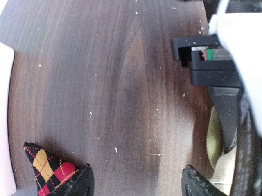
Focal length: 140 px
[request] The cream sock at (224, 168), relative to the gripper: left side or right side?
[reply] right
